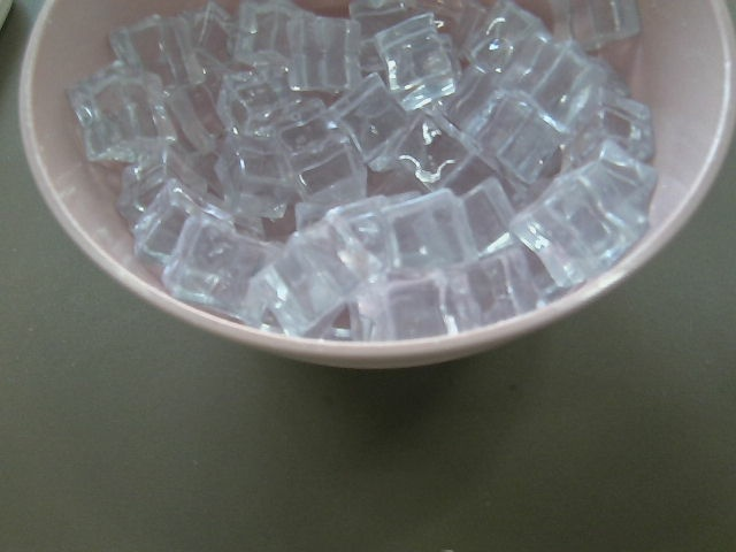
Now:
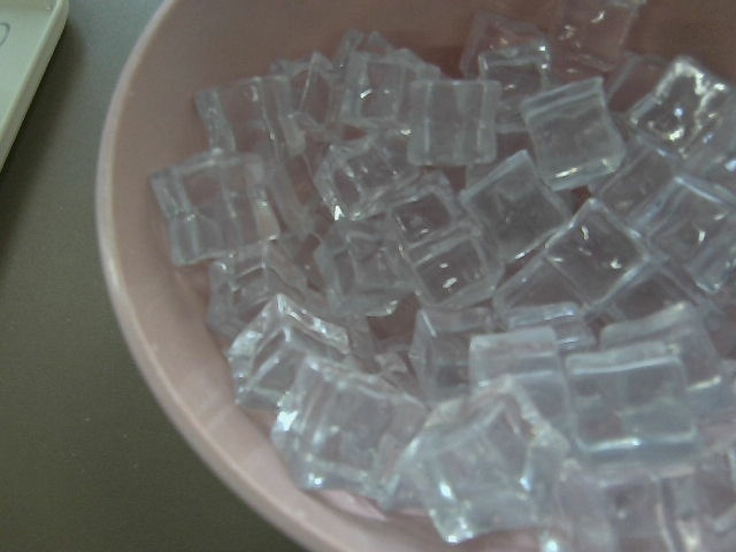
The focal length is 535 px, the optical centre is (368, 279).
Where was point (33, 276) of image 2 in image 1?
out of view
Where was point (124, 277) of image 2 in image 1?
[39, 150]
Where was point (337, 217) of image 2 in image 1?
[232, 135]
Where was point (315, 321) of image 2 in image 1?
[206, 206]
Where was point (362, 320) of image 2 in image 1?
[257, 221]
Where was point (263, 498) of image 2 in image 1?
[134, 279]
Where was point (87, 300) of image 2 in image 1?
[30, 232]
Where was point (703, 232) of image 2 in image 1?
[514, 130]
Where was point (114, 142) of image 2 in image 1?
[35, 56]
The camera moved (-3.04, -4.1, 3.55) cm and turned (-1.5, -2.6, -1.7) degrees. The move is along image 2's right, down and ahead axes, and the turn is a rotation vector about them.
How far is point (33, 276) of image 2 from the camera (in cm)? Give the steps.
Same point in image 1: out of view, so can't triangulate
Depth ≈ 22.1 cm
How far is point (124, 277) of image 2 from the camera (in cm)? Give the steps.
Same point in image 1: (39, 150)
Lens distortion: small
Without the rotation = (39, 150) rotated by (1.5, 2.6, 1.7) degrees = (74, 129)
Parallax in y = 129 − 277 = -148 px
Pixels from centre = 129 − 279 = -150 px
Depth = (focal length × move down − pixels from centre × move ahead) ÷ parallax = (535 × (-4.1) − (-150) × 3.55) ÷ (-148) = (-2193.5 − (-532.5)) ÷ (-148) = -1661 ÷ (-148) = 11.2 cm
